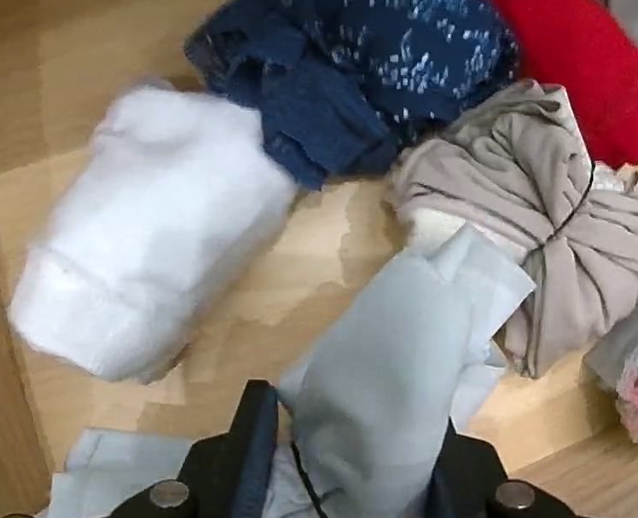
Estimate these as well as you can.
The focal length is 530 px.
<question>I'm trying to figure out if pixel <253, 67> or pixel <290, 295> is closer to the camera. Which? Use a full sentence.</question>
<answer>When pixel <253, 67> and pixel <290, 295> are compared by distance to the camera, the closer is pixel <253, 67>.</answer>
<question>From the camera, how far is pixel <283, 364>? Use a full sentence.</question>
<answer>The range from the camera to pixel <283, 364> is 0.169m.</answer>
<question>At what distance from the camera does pixel <124, 43> appear? Use a full sentence.</question>
<answer>The distance from the camera to pixel <124, 43> is 0.174m.</answer>
<question>distance from pixel <108, 268> to pixel <124, 43>? Use a full sentence.</question>
<answer>The Euclidean distance from pixel <108, 268> to pixel <124, 43> measures 0.099m.</answer>
<question>Would you say pixel <600, 91> sits under 0.1m away from the camera? Answer yes or no.</question>
<answer>No.</answer>
<question>Give the depth of pixel <108, 268> relative to the camera. Use a full sentence.</question>
<answer>Seen from the camera, pixel <108, 268> lies at a depth of 0.122m.</answer>
<question>In this picture, how far from the camera is pixel <625, 308>? Use a full sentence.</question>
<answer>The camera depth at pixel <625, 308> is 0.140m.</answer>
